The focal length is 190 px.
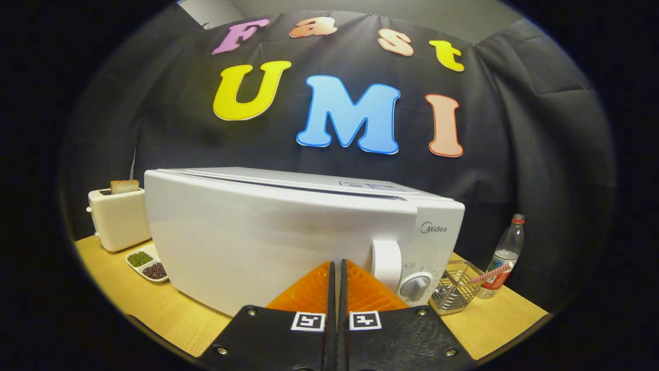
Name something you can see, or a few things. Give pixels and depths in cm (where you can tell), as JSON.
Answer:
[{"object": "door handle", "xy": [387, 266], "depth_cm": 12.4}, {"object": "wooden table", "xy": [155, 304]}, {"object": "single round dial", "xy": [416, 287], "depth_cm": 15.4}]

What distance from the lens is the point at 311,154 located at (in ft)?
1.974

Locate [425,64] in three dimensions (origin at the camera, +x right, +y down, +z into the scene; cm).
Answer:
(42.0, -62.7, 60.7)

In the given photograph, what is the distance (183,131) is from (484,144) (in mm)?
1217

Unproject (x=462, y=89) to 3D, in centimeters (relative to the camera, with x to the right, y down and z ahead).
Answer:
(59.0, -50.2, 59.8)

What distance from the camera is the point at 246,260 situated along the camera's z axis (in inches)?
6.01

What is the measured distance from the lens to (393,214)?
5.56 inches

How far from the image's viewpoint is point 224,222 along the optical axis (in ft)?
0.491

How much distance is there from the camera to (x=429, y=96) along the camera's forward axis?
23.62 inches

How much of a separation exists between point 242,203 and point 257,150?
50.5 cm

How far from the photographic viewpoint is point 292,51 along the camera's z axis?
596 mm

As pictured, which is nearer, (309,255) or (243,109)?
(309,255)

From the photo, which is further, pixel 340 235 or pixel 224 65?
pixel 224 65

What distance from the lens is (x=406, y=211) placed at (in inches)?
5.56

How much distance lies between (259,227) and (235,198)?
3.5 centimetres

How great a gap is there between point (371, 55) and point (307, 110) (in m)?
0.411

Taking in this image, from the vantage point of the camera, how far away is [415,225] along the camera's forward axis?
15.1 centimetres
